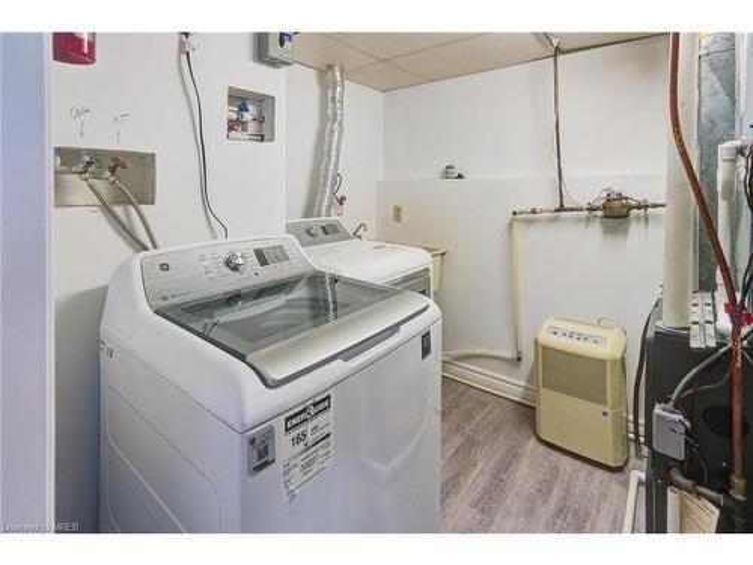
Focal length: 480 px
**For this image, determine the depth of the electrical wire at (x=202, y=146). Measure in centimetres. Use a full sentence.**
The electrical wire at (x=202, y=146) is at a depth of 159.4 centimetres.

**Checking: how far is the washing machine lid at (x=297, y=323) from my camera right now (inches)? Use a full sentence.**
The washing machine lid at (x=297, y=323) appears at a camera distance of 44.8 inches.

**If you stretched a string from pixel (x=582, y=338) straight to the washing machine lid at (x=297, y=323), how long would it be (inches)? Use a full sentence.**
The distance from pixel (x=582, y=338) to the washing machine lid at (x=297, y=323) is 65.0 inches.

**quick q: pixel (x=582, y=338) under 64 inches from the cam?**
No

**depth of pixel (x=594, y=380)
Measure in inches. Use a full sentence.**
The distance from the camera to pixel (x=594, y=380) is 86.5 inches.

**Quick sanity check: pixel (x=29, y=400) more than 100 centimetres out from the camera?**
No

